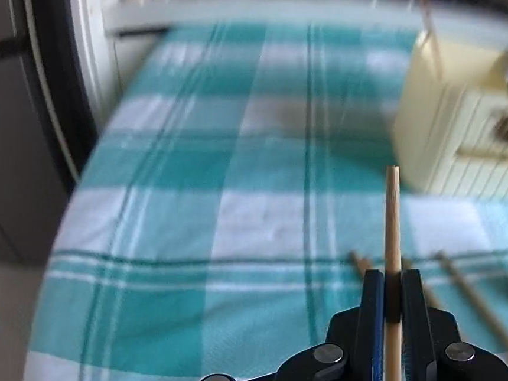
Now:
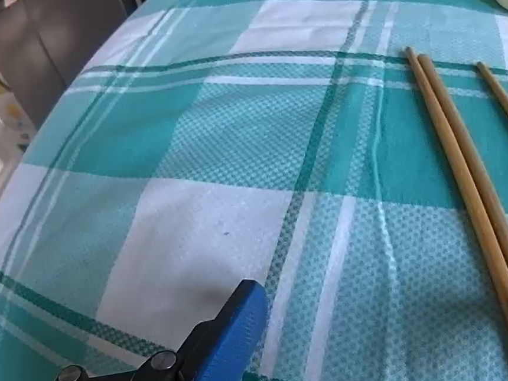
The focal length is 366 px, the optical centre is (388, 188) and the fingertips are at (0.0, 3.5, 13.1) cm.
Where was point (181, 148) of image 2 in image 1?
[215, 352]
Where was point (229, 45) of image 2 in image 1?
[209, 245]
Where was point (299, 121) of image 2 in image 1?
[298, 325]
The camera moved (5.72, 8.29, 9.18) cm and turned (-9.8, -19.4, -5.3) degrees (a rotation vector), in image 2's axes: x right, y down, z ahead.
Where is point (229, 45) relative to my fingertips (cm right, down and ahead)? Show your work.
Match in image 1: (209, 245)
Lens distortion: too large to triangulate
Estimated depth ~ 21.1 cm
Right of the camera ~ -10.5 cm
Down from the camera ~ -9.4 cm
From the fingertips = (right, down, depth) - fingertips = (-10.5, -9.4, 21.1) - (0.0, 3.5, 13.1) = (-10.5, -12.9, 8.0) cm
Between the fingers? no
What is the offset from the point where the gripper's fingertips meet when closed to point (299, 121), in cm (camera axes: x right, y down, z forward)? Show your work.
Match in image 1: (298, 325)
Lens distortion: too large to triangulate
Estimated depth ~ 17.0 cm
Right of the camera ~ -4.3 cm
Down from the camera ~ -3.2 cm
From the fingertips = (right, down, depth) - fingertips = (-4.3, -3.2, 17.0) - (0.0, 3.5, 13.1) = (-4.3, -6.7, 3.9) cm
Between the fingers? no
